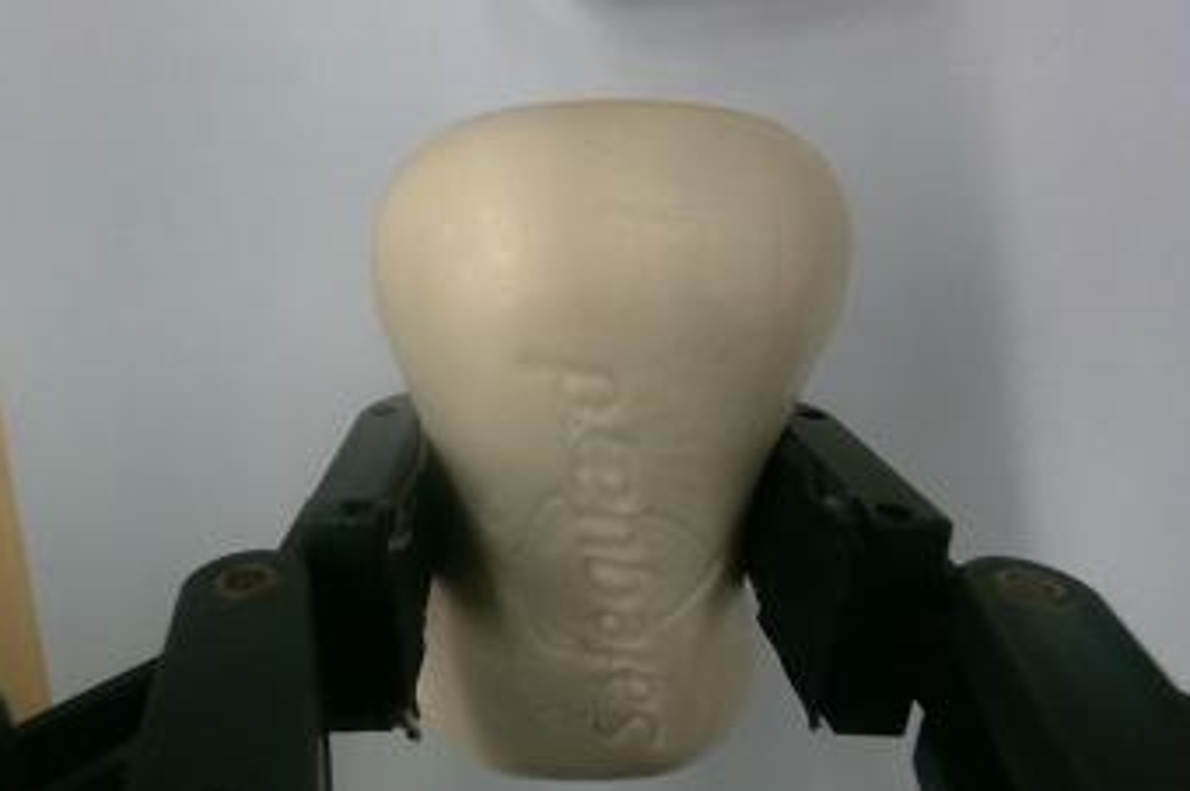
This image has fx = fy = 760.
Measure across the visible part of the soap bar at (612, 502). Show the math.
Real size ≈ 7.2 cm
Edges: (612, 103), (612, 778)
Size in the image = 778 − 103 = 675 px
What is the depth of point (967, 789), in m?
0.06
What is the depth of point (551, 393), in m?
0.07
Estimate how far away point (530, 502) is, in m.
0.08
